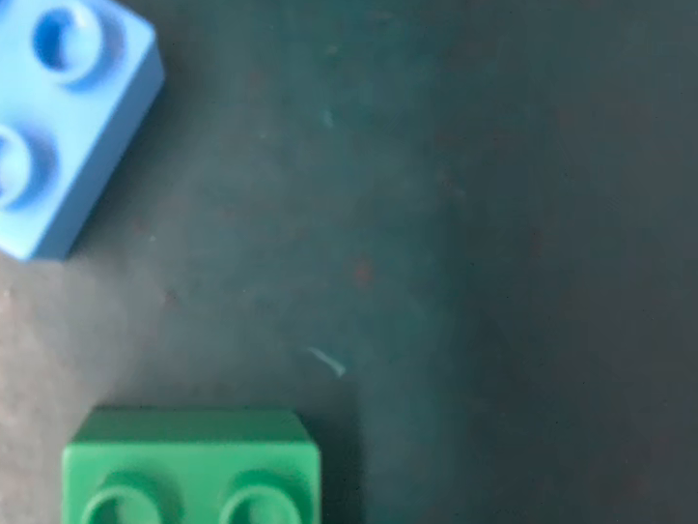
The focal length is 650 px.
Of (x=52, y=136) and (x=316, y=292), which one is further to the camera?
(x=316, y=292)

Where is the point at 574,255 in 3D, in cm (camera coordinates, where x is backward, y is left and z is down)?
(-11.6, -3.3, -0.1)

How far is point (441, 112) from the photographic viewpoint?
11.1cm

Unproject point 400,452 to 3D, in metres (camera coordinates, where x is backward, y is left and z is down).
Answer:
(-0.108, -0.007, 0.028)

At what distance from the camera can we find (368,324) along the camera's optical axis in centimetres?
10.7

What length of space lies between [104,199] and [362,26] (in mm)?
48

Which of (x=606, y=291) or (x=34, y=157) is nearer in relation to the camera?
(x=34, y=157)

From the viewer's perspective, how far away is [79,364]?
0.095 m

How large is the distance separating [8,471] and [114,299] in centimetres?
3.1

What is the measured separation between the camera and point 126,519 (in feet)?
0.250

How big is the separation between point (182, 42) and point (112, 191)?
0.025 metres

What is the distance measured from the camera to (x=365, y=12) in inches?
4.27

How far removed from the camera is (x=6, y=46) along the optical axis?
0.076 meters

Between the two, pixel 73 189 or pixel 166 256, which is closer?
pixel 73 189

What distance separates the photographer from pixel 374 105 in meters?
0.108

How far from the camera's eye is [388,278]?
0.108 meters

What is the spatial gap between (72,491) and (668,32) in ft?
0.364

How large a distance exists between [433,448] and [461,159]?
43 mm

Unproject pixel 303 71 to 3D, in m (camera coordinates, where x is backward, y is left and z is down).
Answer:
(-0.106, 0.008, -0.028)

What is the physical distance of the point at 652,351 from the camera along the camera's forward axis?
4.68 inches

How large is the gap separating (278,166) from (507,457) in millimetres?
56
